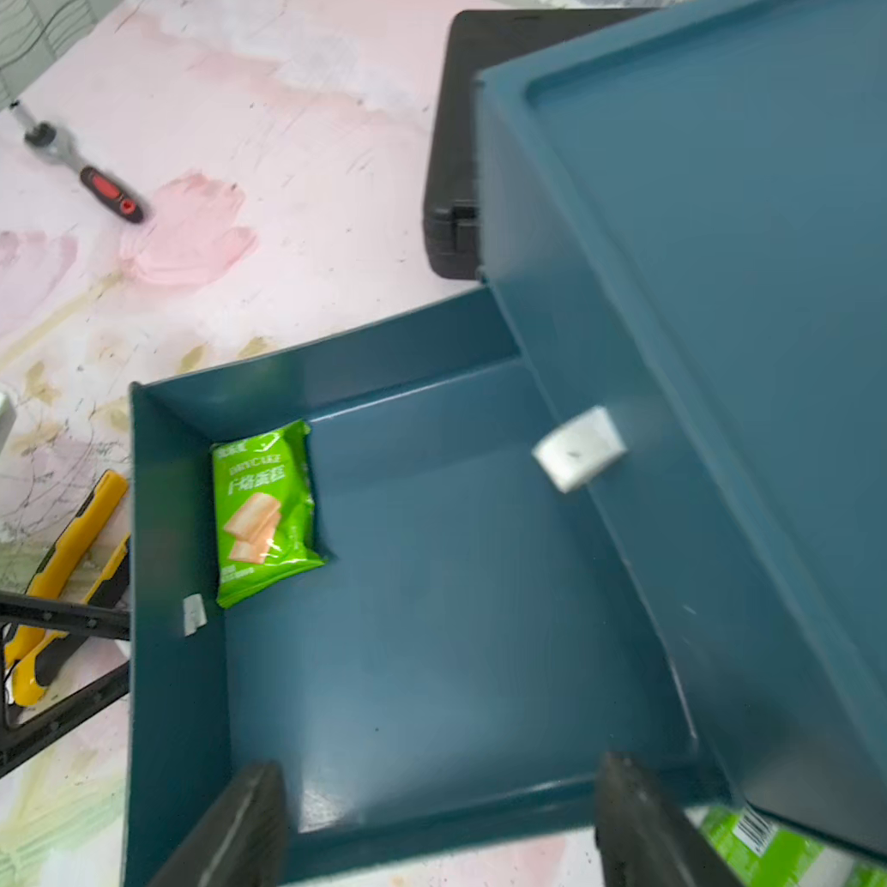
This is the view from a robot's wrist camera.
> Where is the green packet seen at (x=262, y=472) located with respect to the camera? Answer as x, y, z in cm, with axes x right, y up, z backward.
-8.3, -0.5, -27.9
